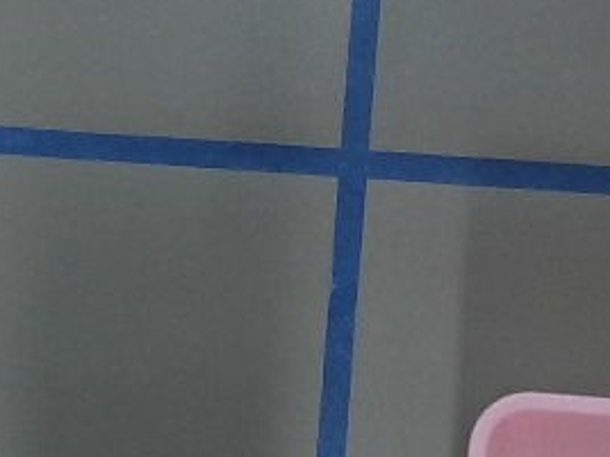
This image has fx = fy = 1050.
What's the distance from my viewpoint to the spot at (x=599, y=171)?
363mm.
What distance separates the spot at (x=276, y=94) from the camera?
375mm.
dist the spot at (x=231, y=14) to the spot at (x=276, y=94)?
33mm.
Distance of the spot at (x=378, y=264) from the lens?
367mm.
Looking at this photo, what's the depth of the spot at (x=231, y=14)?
379mm.
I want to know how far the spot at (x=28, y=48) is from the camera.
385mm.
